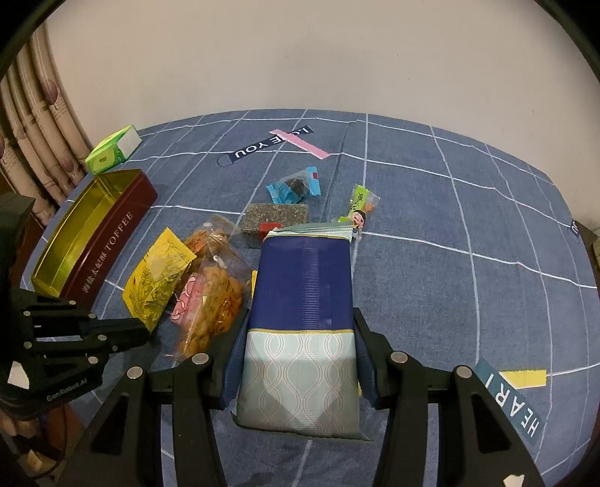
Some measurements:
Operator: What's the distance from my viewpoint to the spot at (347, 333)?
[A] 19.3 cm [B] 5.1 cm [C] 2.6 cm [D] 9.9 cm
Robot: [D] 9.9 cm
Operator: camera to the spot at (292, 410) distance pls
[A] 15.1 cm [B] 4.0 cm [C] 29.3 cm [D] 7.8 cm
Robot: [D] 7.8 cm
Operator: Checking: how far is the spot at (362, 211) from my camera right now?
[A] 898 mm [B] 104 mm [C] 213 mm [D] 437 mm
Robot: [C] 213 mm
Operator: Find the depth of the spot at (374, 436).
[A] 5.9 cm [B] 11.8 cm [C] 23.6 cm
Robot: [B] 11.8 cm
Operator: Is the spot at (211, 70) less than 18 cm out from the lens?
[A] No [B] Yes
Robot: [A] No
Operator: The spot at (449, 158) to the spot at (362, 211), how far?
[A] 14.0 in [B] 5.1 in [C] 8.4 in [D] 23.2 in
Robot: [C] 8.4 in
